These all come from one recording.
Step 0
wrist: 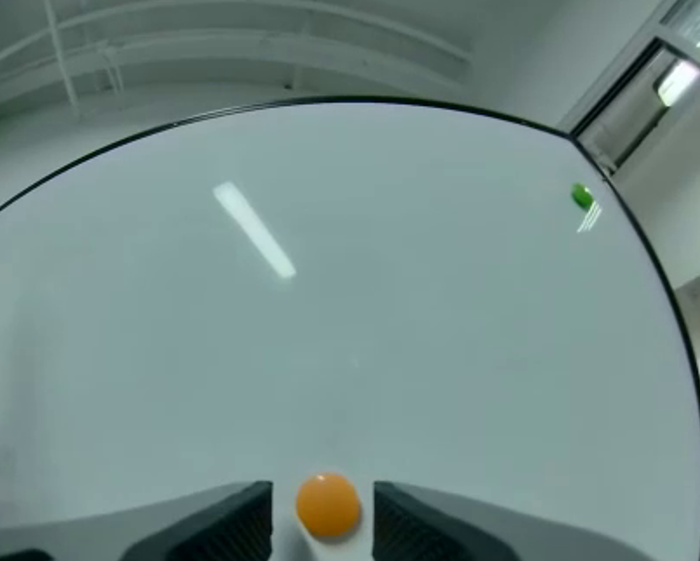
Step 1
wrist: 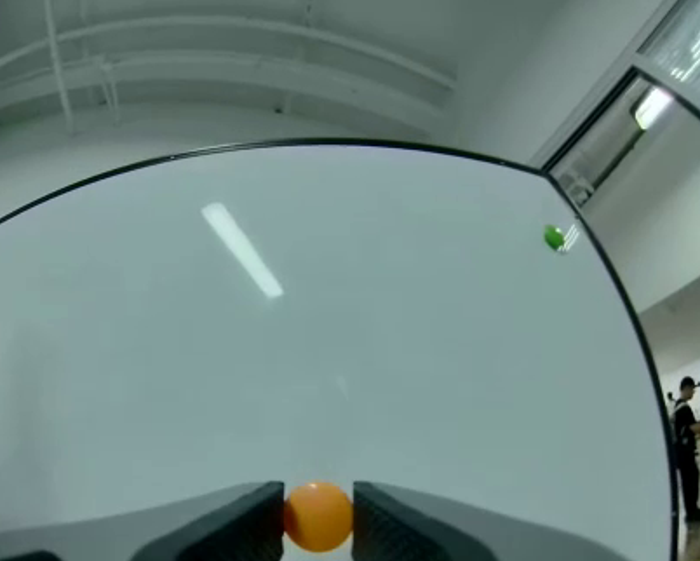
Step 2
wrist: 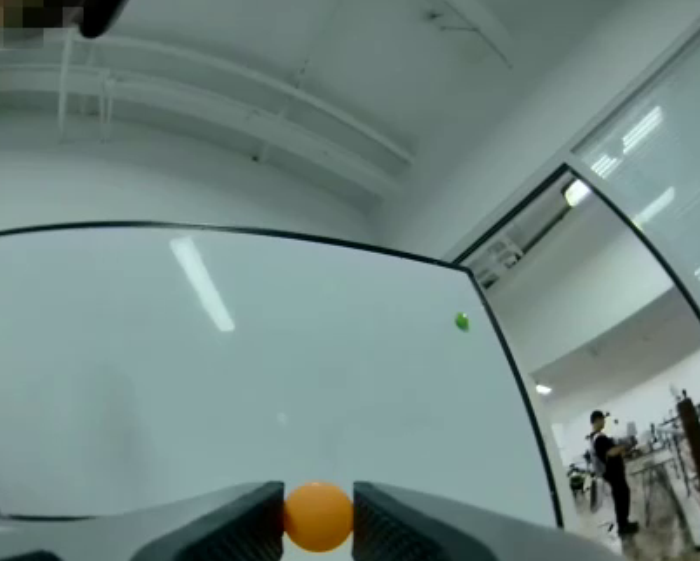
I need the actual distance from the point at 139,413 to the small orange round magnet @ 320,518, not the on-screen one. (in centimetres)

Around 24.4 cm, point to point.

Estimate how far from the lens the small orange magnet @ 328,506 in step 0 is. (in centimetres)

Estimated at 8.9 cm.

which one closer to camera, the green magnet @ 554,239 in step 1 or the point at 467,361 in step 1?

the point at 467,361 in step 1

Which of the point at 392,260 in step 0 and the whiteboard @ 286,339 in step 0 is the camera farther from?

I'd go with the point at 392,260 in step 0.

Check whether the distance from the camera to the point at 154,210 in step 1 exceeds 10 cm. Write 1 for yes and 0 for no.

1

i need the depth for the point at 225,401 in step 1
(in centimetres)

Maybe 13.9 cm.

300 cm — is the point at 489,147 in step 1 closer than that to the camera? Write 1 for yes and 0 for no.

1

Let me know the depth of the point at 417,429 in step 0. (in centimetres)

That's 11.7 cm.

